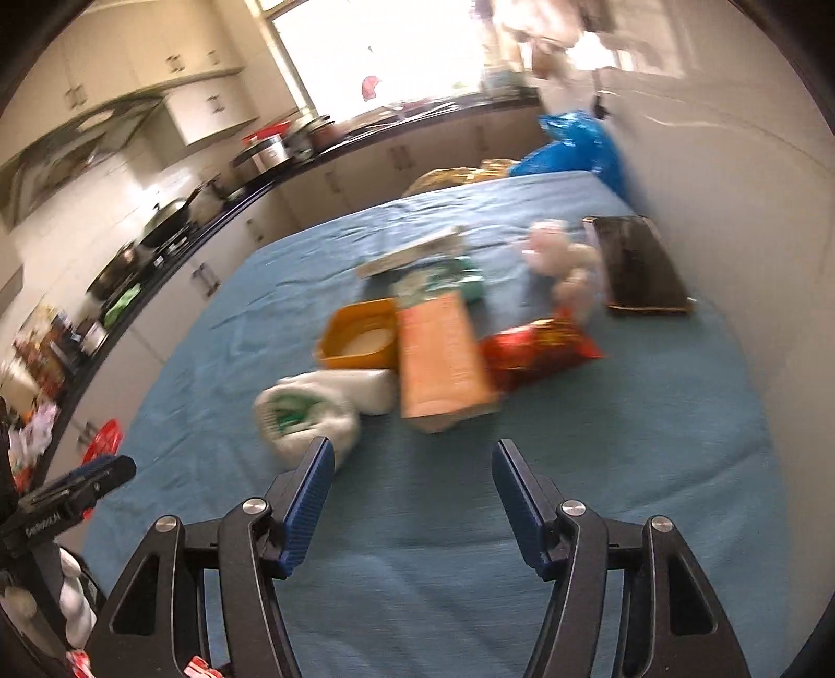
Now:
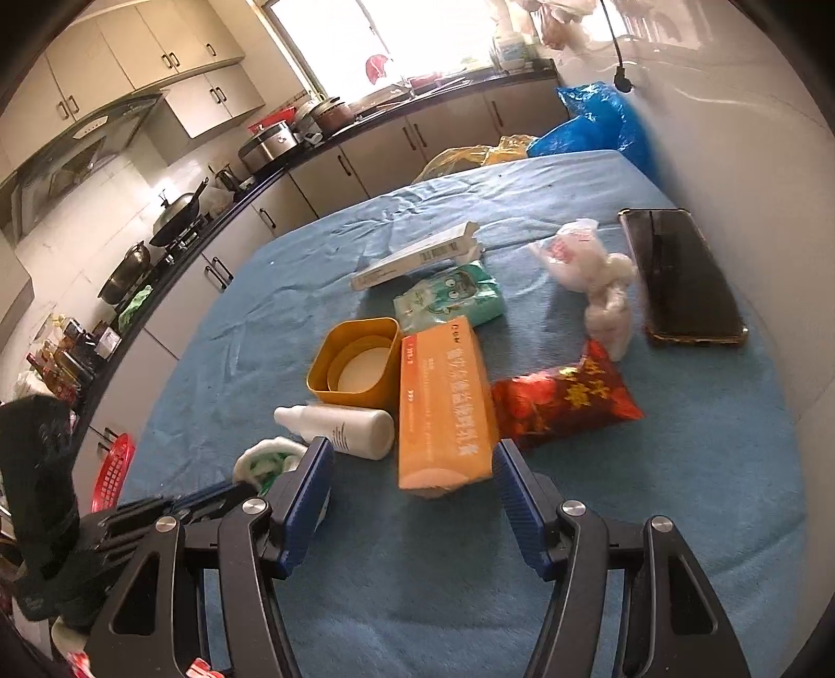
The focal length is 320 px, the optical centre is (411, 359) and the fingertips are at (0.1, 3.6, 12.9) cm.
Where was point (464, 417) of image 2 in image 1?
[458, 362]
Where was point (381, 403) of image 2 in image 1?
[382, 363]
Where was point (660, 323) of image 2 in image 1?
[619, 298]
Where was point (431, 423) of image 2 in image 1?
[430, 368]
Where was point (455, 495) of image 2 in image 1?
[454, 431]
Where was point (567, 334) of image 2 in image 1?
[540, 308]
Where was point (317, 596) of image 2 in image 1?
[324, 535]
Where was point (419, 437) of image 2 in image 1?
[420, 379]
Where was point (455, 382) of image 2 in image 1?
[449, 338]
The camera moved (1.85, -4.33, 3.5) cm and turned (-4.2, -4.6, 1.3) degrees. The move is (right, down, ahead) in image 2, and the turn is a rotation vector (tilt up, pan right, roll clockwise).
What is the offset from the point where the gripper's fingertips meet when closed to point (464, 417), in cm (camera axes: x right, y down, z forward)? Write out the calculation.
In image 1: (458, 362)
Lens distortion: small
Without the rotation = (458, 362) rotated by (4.2, 4.6, -1.3) degrees = (485, 337)
Parallax in y = 337 − 417 = -80 px
Pixels from centre = 337 − 359 = -22 px
Depth = (focal length × move down − pixels from centre × move ahead) / parallax = (320 × (-4.33) − (-22) × 3.5) / (-80) = (-1385.6 − (-77)) / (-80) = -1308.6 / (-80) = 16.4 cm
Right of the camera = (x − centre x) × depth / focal length = (464 − 411) × 16.4 / 320 = 2.7 cm
Down from the camera = (y − centre y) × depth / focal length = (417 − 359) × 16.4 / 320 = 3.0 cm
From the fingertips = (right, down, depth) − fingertips = (2.7, 3.0, 16.4) − (0.1, 3.6, 12.9) = (2.6, -0.6, 3.5) cm
Would the fingertips close on that exact spot? no
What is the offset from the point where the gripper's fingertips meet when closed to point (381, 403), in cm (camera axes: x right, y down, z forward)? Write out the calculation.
In image 1: (382, 363)
Lens distortion: small
Without the rotation = (382, 363) rotated by (4.2, 4.6, -1.3) degrees = (408, 340)
Parallax in y = 340 − 403 = -63 px
Pixels from centre = 340 − 359 = -19 px
Depth = (focal length × move down − pixels from centre × move ahead) / parallax = (320 × (-4.33) − (-19) × 3.5) / (-63) = (-1385.6 − (-66.5)) / (-63) = -1319.1 / (-63) = 20.9 cm
Right of the camera = (x − centre x) × depth / focal length = (381 − 411) × 20.9 / 320 = -2.0 cm
Down from the camera = (y − centre y) × depth / focal length = (403 − 359) × 20.9 / 320 = 2.9 cm
From the fingertips = (right, down, depth) − fingertips = (-2.0, 2.9, 20.9) − (0.1, 3.6, 12.9) = (-2.1, -0.7, 8.0) cm
Would the fingertips close on that exact spot? no
